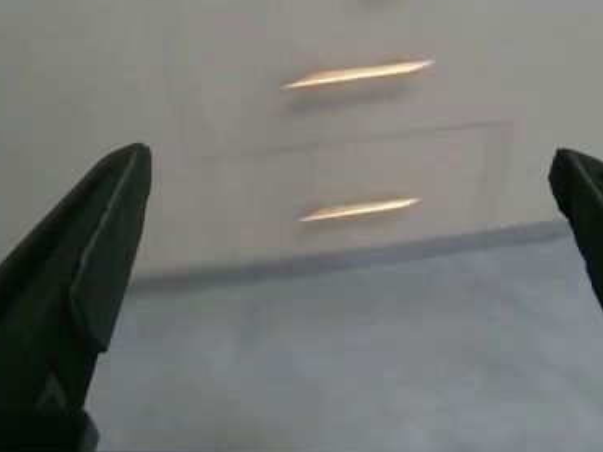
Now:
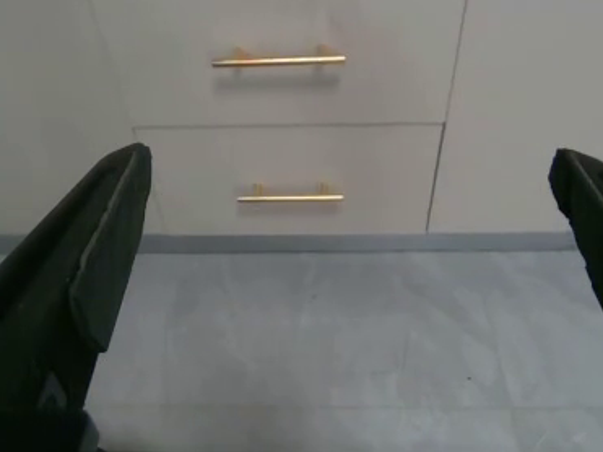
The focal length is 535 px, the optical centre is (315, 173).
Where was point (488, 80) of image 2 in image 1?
[544, 75]
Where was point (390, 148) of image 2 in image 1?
[452, 150]
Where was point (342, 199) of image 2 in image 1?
[407, 205]
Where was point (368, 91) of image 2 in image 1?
[434, 98]
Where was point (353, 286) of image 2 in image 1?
[424, 290]
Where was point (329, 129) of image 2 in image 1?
[395, 138]
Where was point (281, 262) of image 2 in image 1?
[348, 276]
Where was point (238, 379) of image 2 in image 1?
[334, 395]
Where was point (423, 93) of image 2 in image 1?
[484, 94]
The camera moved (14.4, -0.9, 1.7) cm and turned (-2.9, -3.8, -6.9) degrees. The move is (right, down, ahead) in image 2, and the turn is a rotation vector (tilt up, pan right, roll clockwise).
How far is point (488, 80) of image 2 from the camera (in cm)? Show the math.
Same point in image 1: (544, 75)
Lens distortion: small
Corrected for the turn = (544, 75) rotated by (2.9, 3.8, 6.9) degrees = (602, 75)
Shift in x = 602 - 488 = 114 px
Pixels from centre = 602 - 315 = 287 px
Depth = (focal length * move right - pixels from centre * move ahead) / shift = (535 * 14.4 - 287 * 1.7) / 114 = (7704 - 487.9) / 114 = 7216.1 / 114 = 63.3 cm
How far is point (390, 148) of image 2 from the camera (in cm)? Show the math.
Same point in image 1: (452, 150)
Lens distortion: small
Corrected for the turn = (452, 150) rotated by (2.9, 3.8, 6.9) degrees = (494, 141)
Shift in x = 494 - 390 = 104 px
Pixels from centre = 494 - 315 = 179 px
Depth = (focal length * move right - pixels from centre * move ahead) / shift = (535 * 14.4 - 179 * 1.7) / 104 = (7704 - 304.3) / 104 = 7399.7 / 104 = 71.2 cm
